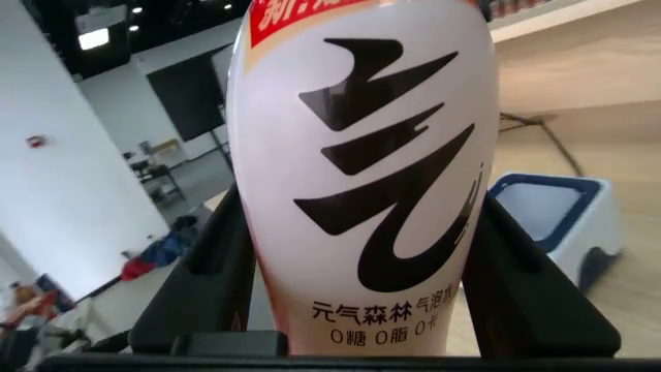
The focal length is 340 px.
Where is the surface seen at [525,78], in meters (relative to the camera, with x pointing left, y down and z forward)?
(-0.359, -0.198, 0.610)

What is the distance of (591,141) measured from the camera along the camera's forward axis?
0.459m

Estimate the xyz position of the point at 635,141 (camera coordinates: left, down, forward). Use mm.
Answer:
(-384, -57, 417)

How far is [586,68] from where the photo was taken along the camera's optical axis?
1.739 ft

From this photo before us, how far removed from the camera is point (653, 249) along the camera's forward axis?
27.6 centimetres

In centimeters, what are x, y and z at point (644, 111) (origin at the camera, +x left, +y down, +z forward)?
(-44.4, -10.6, 46.9)

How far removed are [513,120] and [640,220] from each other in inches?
14.16

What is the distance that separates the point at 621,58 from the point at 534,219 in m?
0.411

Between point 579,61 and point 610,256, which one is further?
point 579,61

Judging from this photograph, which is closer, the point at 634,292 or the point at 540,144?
the point at 634,292

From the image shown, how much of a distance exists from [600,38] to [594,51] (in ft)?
0.063

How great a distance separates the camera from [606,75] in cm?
51.4

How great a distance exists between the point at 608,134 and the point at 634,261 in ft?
0.860

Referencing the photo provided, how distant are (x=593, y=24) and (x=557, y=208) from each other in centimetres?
40.7

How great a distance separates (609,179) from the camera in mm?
376

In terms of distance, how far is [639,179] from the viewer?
35.6 cm

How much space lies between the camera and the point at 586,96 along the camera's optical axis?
55.0 cm

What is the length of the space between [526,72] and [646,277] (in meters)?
0.456

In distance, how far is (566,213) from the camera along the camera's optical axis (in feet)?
0.830

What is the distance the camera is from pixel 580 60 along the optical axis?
1.735ft

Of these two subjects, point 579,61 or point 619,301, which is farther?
point 579,61
